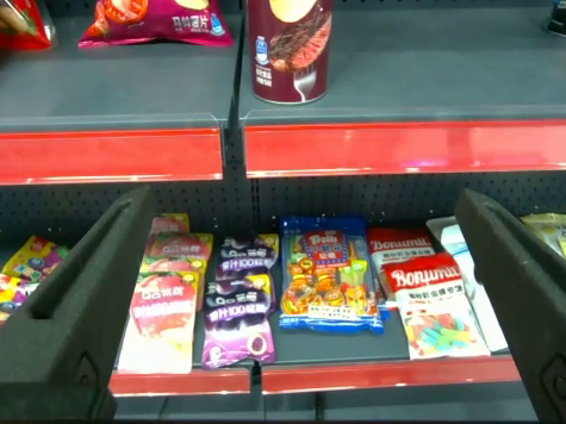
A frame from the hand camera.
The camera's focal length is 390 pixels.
What's the distance to the spot at (495, 37) from the camera position?
437 millimeters
What depth would a depth sensor at the camera report for the spot at (101, 160)?
297 millimeters
i need the depth for the spot at (443, 43)
425 millimeters
Range to the spot at (175, 243)?
730 millimeters
Of the spot at (308, 298) and the spot at (558, 174), which one is farther from the camera?
The spot at (558, 174)
Between the spot at (495, 37) and the spot at (443, 43), how far is it?
65 millimeters
Report the point-to-point distance between the spot at (558, 174) and the spot at (308, 298).
555 millimeters
distance from camera to the spot at (99, 81)?
357 millimeters
